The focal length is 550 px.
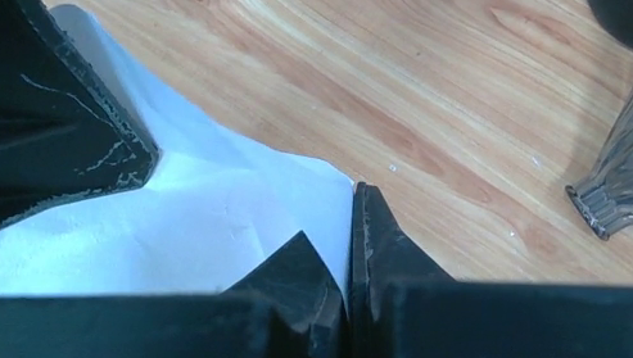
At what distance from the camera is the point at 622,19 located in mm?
274

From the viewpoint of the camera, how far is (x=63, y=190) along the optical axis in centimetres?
13.7

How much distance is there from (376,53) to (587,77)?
116mm

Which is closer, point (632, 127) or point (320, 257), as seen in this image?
point (320, 257)

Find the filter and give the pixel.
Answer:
[186, 213]

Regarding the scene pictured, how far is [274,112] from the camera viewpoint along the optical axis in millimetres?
295

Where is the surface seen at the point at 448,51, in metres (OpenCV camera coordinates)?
(0.073, -0.070, 0.294)

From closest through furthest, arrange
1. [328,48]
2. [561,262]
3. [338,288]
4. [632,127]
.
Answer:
1. [338,288]
2. [632,127]
3. [561,262]
4. [328,48]

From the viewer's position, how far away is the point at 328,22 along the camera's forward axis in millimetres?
300

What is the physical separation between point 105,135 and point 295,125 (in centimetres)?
16.6

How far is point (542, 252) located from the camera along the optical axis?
0.905ft

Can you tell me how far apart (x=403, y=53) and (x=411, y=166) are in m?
0.063

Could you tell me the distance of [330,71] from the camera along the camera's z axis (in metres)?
0.296

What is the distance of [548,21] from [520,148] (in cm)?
7.5

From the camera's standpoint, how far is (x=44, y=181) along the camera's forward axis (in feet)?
0.428

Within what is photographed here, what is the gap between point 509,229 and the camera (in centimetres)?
27.9

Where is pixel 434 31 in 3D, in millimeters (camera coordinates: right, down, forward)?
(66, -82, 296)

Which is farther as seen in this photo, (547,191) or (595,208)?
(547,191)
